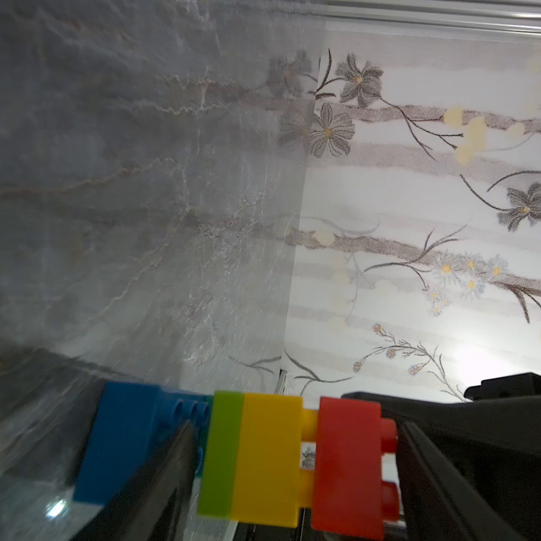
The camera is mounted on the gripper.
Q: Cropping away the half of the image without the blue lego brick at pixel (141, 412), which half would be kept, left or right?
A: left
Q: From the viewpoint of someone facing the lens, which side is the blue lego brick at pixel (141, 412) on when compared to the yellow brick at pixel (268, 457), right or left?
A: right
